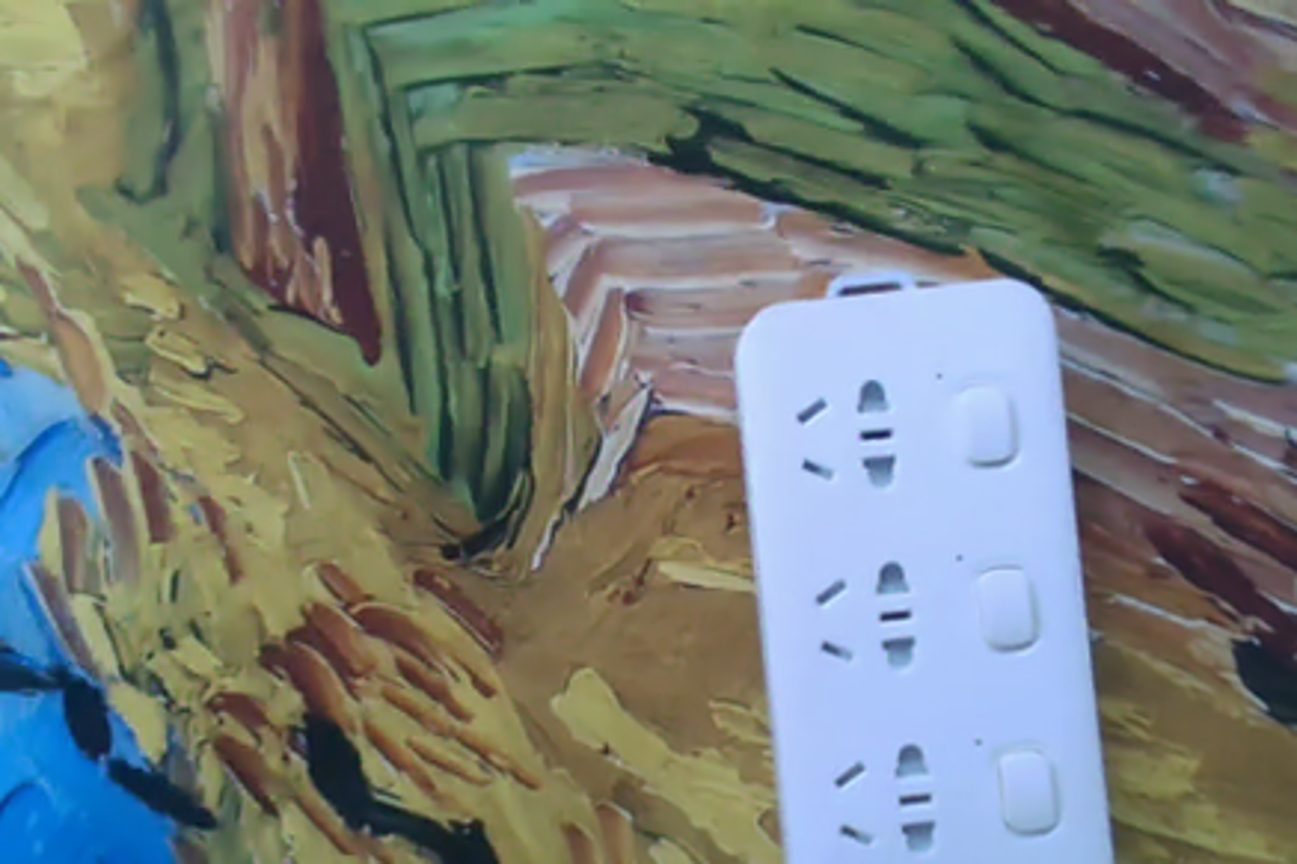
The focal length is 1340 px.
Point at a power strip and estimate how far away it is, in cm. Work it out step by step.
Location: (930, 595)
Opposite edges: (760, 630), (1084, 594)
Span in pixels = √((1084 − 760)² + (630 − 594)²) = 326 px
Actual span ≈ 7.4 cm
Distance from the camera = focal length × actual span ÷ span in pixels = 1340 × 7.4 ÷ 326 = 30.4 cm
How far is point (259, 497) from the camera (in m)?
0.334
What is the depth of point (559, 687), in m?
0.333
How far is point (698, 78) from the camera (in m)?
0.332
